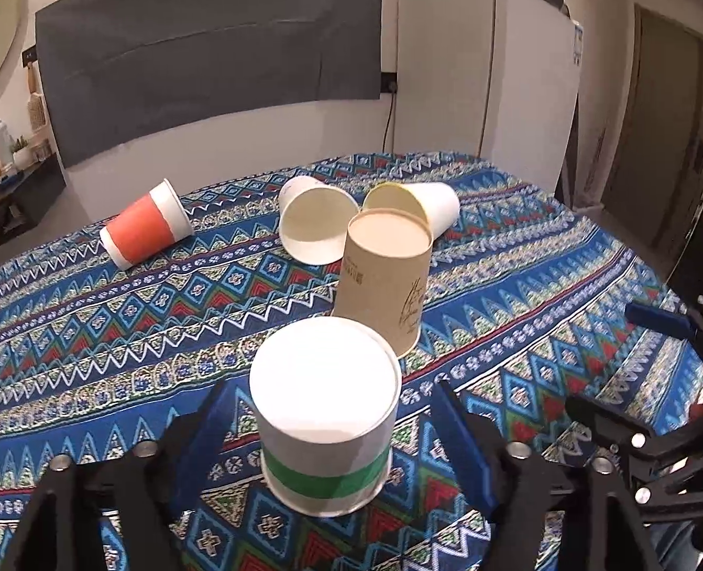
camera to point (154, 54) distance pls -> 0.652 meters
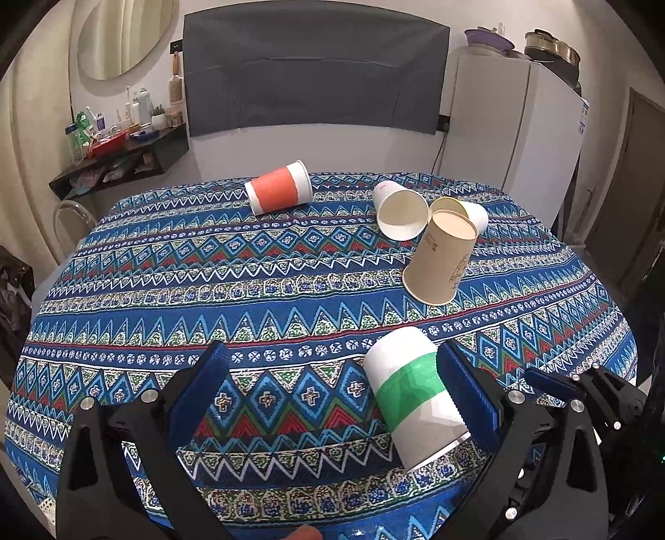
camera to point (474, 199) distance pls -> 0.496 meters
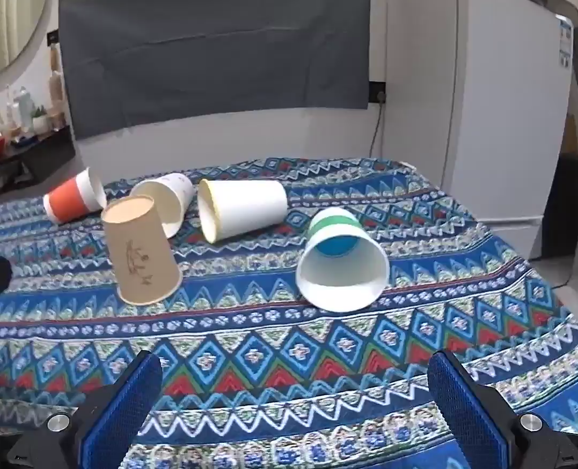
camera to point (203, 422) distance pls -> 0.186 meters
